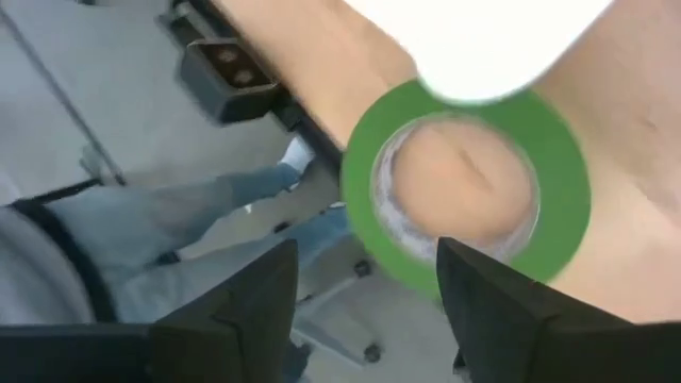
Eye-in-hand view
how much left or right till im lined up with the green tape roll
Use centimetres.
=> 6.8 centimetres right, more or less.
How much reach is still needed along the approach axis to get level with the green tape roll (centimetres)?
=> About 5.2 centimetres, forward only.
